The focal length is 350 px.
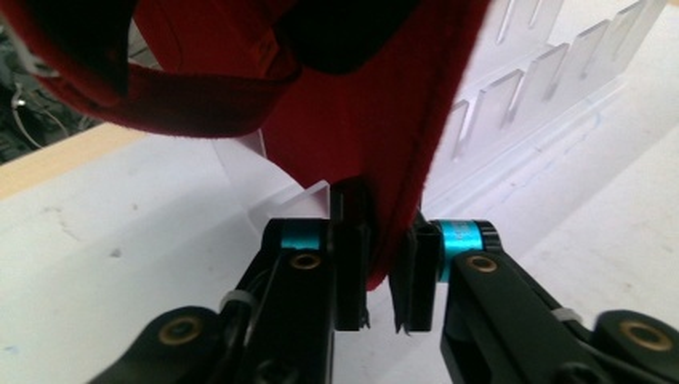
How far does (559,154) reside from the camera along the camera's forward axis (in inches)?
8.81

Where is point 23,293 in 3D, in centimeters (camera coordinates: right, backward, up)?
(-17.1, -18.7, -5.5)

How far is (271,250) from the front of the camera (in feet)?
0.272

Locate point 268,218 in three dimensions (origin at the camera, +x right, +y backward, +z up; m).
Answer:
(-0.042, -0.206, -0.015)

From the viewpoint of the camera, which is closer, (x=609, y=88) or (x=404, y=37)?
(x=404, y=37)

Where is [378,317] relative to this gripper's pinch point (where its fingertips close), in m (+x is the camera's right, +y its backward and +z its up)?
(0.009, -0.053, -0.053)

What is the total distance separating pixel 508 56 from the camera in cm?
28.5

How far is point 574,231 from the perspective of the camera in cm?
18.8

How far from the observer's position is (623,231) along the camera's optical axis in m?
0.186

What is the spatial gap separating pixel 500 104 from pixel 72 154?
12.47 inches

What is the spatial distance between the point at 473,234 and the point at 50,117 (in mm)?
1713

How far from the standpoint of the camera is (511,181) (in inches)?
8.35

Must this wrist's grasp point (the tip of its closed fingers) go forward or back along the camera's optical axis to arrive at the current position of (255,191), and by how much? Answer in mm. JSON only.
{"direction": "forward", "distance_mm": 102}

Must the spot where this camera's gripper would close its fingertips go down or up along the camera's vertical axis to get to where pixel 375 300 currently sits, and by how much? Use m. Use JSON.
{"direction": "down", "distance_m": 0.046}

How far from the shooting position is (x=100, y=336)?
0.170m

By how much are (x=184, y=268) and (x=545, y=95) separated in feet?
0.756

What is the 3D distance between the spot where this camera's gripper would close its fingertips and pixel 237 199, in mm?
127

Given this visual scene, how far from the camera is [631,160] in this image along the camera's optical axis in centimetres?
21.7

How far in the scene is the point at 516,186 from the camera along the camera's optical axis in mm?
210

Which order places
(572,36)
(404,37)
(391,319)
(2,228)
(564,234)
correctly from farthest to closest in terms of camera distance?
(572,36)
(2,228)
(564,234)
(391,319)
(404,37)

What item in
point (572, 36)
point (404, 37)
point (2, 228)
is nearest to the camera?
point (404, 37)

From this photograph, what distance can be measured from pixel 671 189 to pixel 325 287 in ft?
0.788

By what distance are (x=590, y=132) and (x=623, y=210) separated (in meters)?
0.066

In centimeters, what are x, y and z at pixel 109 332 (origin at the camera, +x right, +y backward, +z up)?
(-11.4, -17.1, -6.9)

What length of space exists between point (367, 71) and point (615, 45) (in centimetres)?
23.8

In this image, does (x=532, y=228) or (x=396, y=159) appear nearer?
(x=396, y=159)

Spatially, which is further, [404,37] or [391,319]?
[391,319]
